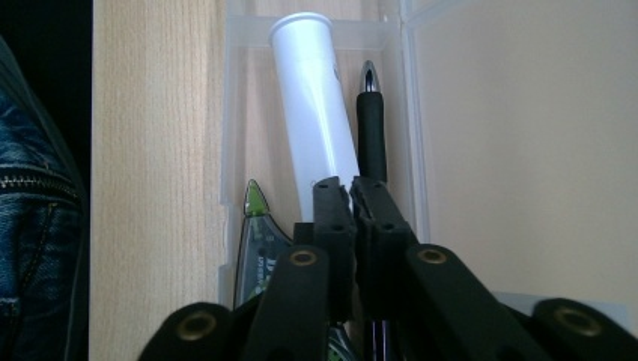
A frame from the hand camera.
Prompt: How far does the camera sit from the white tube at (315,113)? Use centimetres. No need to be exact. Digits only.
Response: 10

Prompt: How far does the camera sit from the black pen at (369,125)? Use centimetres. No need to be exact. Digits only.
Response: 14

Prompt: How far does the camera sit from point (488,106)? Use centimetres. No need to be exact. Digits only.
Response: 15

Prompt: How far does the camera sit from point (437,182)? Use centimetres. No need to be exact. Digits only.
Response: 14

